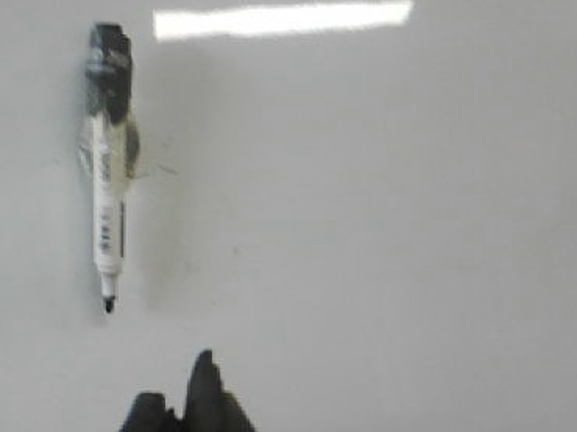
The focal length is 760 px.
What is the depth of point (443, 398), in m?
0.43
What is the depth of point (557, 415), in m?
0.44
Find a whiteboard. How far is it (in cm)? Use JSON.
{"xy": [410, 222], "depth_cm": 40.8}
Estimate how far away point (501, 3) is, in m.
0.38
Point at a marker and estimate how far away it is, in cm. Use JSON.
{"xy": [109, 134], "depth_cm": 35.9}
